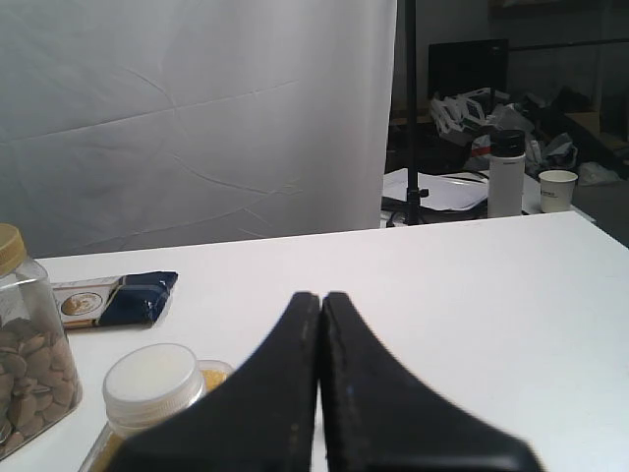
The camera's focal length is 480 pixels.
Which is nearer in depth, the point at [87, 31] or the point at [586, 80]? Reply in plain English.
It looks like the point at [87, 31] is nearer.
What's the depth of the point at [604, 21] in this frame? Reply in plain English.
Somewhere near 3.36 metres.
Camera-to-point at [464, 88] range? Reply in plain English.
Looks like 3.64 metres.
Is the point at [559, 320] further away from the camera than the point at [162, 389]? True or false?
true
